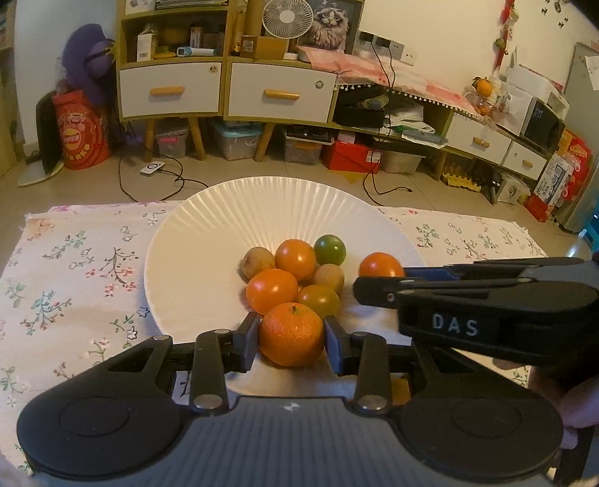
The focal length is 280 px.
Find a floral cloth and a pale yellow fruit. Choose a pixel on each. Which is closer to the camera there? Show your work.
Floral cloth: at (73, 305), depth ≈ 16.7 cm
Pale yellow fruit: at (258, 259), depth ≈ 20.0 cm
Comparison: 16.7 < 20.0
Closer to the camera: floral cloth
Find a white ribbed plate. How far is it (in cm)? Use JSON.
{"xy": [194, 284], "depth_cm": 18.0}
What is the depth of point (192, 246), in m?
0.200
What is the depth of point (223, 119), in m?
0.870
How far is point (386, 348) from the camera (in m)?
0.088
